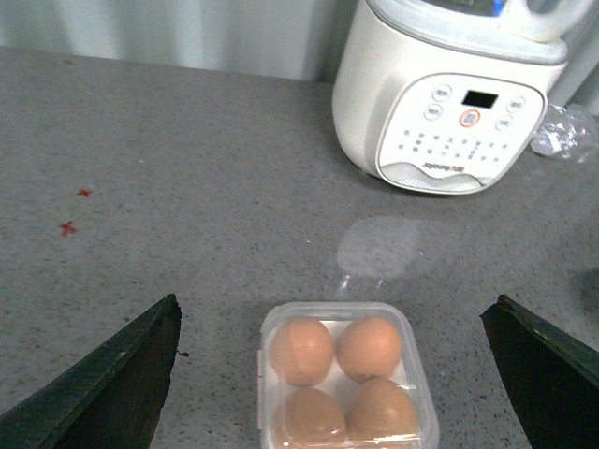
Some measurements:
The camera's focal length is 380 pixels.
How wide does the top egg at x=369, y=345 measure?
A. 0.042 m
B. 0.021 m
C. 0.088 m
-> A.
